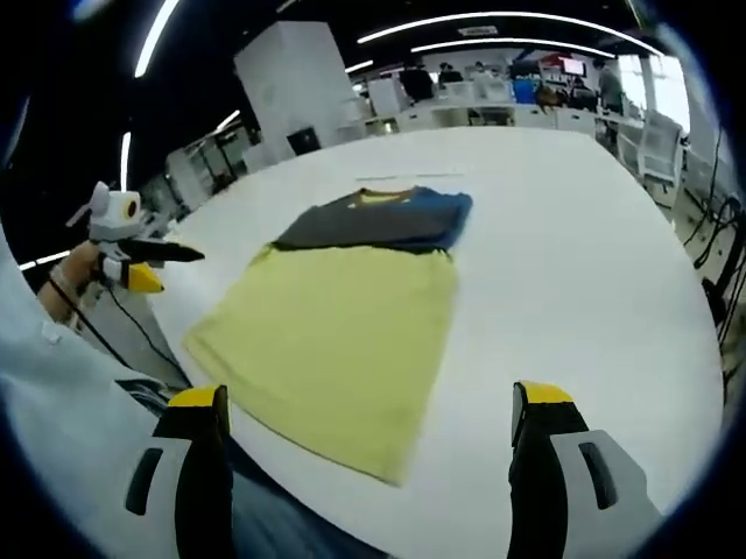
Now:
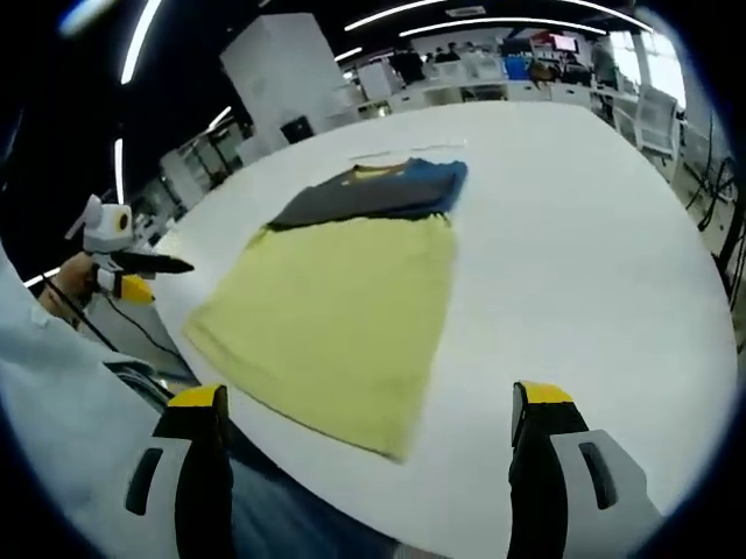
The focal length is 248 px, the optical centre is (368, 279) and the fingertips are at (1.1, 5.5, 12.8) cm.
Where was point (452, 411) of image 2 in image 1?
[448, 441]
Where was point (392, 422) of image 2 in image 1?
[391, 449]
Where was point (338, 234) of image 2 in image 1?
[342, 260]
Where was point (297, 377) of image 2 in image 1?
[300, 402]
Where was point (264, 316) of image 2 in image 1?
[267, 338]
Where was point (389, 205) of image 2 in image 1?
[394, 237]
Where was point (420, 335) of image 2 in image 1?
[419, 369]
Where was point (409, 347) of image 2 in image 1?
[409, 380]
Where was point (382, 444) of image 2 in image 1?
[381, 469]
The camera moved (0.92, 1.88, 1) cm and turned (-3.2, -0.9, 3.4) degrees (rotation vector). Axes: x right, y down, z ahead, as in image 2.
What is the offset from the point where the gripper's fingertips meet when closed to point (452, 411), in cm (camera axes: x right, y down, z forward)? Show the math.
Same point in image 1: (448, 441)
Lens distortion: too large to triangulate
Estimated depth ≈ 13.5 cm
Right of the camera ≈ 5.4 cm
Down from the camera ≈ 8.4 cm
Offset = (right, down, depth) − fingertips = (5.4, 8.4, 13.5) − (1.1, 5.5, 12.8) = (4.3, 2.9, 0.7) cm
Between the fingers? no
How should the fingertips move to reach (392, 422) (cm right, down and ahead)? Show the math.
Same point in image 1: (391, 449)
Lens distortion: too large to triangulate
Estimated depth ≈ 14.3 cm
Right of the camera ≈ 1.6 cm
Down from the camera ≈ 9.4 cm
Offset = (right, down, depth) − fingertips = (1.6, 9.4, 14.3) − (1.1, 5.5, 12.8) = (0.5, 3.9, 1.5) cm
Between the fingers? no
